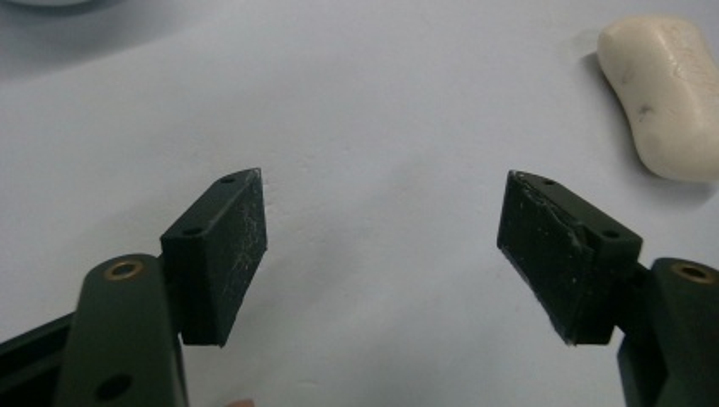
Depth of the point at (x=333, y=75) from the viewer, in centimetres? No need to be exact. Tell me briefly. The point at (x=333, y=75) sits 17 centimetres from the camera.
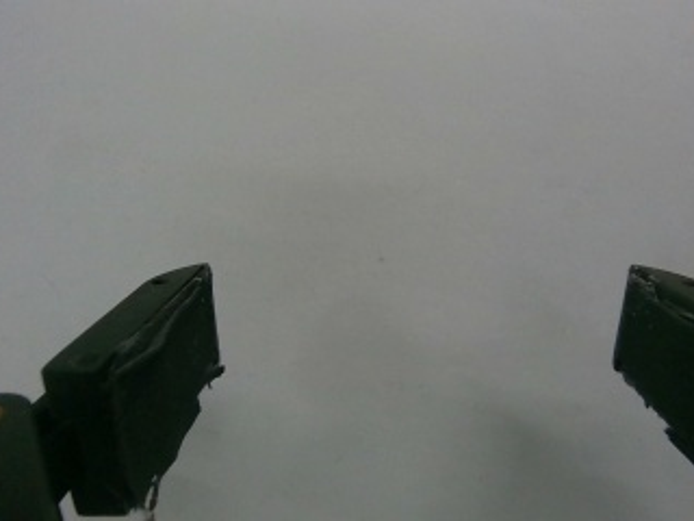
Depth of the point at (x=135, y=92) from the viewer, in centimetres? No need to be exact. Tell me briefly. The point at (x=135, y=92) sits 19 centimetres from the camera.
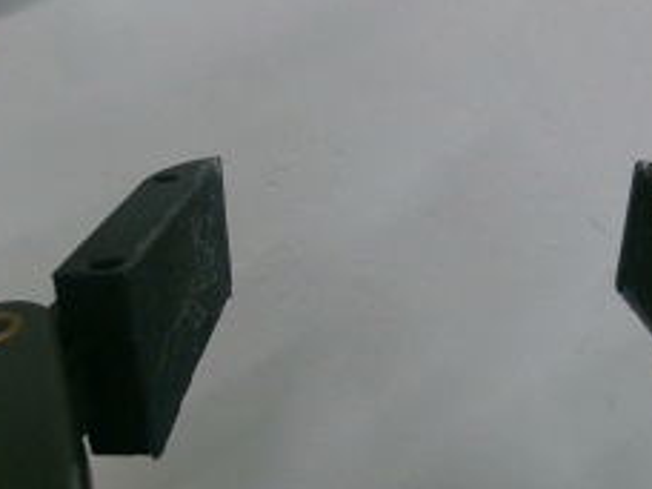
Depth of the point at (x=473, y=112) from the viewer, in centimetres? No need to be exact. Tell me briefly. The point at (x=473, y=112) sits 18 centimetres from the camera.
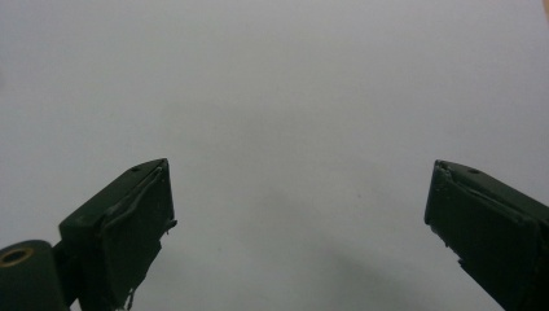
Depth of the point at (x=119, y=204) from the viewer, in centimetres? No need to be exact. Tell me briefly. The point at (x=119, y=204) sits 7 centimetres from the camera.
